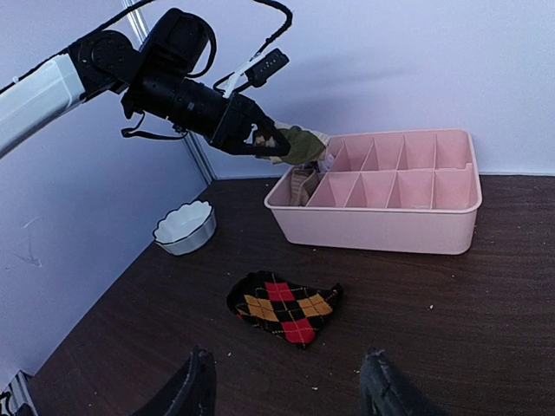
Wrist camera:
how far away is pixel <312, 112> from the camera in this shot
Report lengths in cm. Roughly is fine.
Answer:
About 58 cm from the camera.
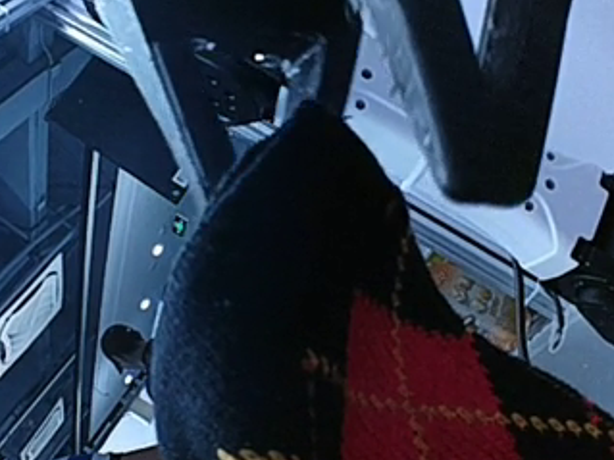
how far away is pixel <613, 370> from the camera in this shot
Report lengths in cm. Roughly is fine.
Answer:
About 53 cm from the camera.
